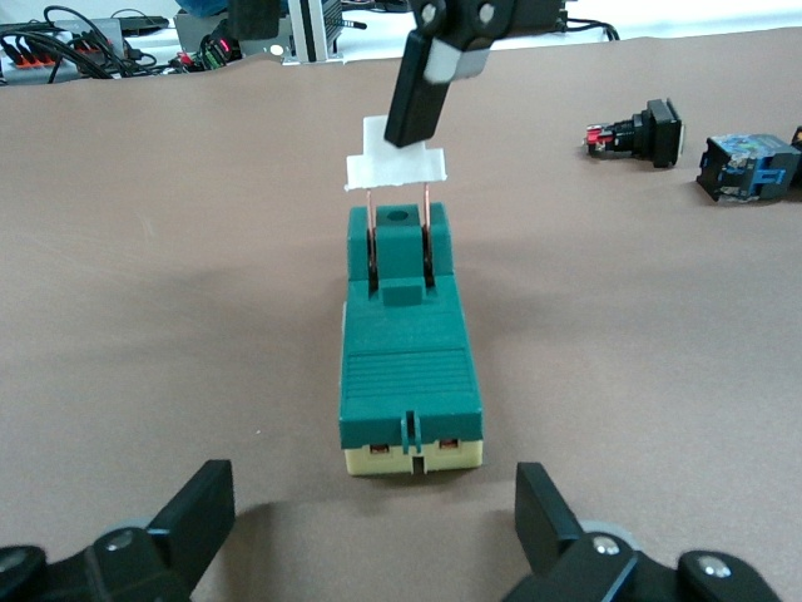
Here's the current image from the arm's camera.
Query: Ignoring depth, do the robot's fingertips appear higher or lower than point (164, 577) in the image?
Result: Higher
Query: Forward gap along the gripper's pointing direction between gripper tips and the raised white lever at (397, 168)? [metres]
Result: About 0.044 m
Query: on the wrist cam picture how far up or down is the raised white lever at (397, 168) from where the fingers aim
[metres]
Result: 0.115 m up
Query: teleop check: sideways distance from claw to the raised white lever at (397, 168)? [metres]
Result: 0.007 m to the right
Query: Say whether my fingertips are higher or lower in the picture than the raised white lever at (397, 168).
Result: Lower
